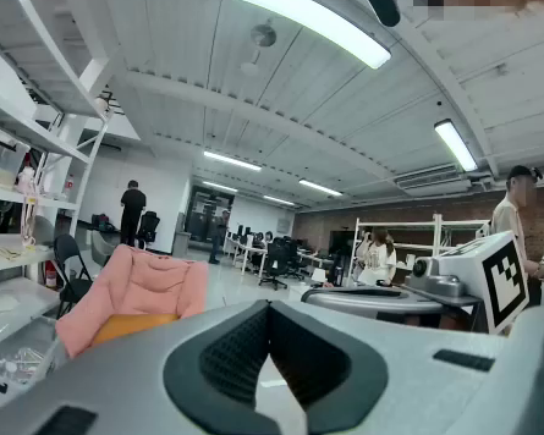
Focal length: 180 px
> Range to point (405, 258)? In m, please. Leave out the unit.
3.447
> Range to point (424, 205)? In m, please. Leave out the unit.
3.390
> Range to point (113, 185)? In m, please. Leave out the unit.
3.937
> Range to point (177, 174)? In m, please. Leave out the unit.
4.706
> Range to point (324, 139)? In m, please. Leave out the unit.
2.795
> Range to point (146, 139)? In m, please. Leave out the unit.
3.502
